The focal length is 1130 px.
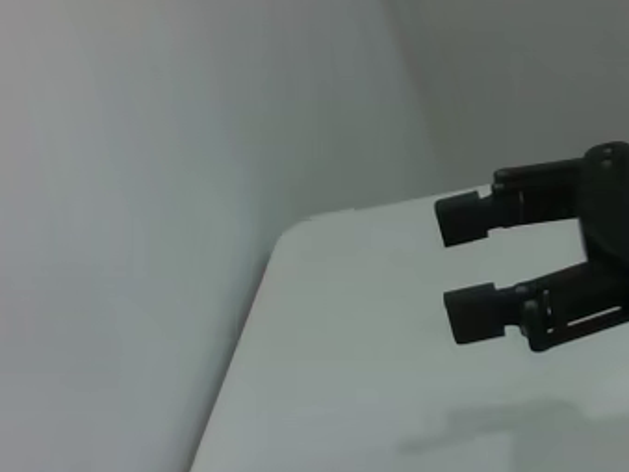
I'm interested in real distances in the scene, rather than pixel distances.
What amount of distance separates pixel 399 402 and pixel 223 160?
0.187 m

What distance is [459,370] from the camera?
510 millimetres

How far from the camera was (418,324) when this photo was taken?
0.550m

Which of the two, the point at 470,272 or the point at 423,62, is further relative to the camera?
the point at 423,62

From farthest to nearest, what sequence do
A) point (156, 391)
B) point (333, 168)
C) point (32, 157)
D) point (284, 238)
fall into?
point (333, 168)
point (284, 238)
point (156, 391)
point (32, 157)

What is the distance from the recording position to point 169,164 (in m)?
0.558

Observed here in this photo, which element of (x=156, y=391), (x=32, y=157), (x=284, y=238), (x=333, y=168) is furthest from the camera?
(x=333, y=168)

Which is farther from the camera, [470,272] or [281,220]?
[281,220]

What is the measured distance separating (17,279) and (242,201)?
0.756ft

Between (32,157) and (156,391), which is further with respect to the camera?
(156,391)

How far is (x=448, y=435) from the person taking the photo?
0.475 m

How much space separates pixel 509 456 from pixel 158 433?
16.0 centimetres

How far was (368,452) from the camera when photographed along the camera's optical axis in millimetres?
482

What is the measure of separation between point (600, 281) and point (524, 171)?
6.4 centimetres

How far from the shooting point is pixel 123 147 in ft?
1.689

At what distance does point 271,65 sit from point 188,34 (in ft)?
0.381

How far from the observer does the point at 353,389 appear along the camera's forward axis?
52.1cm

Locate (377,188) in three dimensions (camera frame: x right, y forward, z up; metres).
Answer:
(0.049, 0.873, 0.036)

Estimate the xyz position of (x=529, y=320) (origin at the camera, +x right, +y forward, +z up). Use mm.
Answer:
(60, 312, -23)

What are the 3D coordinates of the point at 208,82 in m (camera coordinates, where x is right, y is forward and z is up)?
(-0.056, 0.614, 0.082)

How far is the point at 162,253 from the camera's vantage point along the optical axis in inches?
21.13

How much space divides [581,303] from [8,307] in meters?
0.212

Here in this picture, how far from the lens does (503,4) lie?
84.5cm
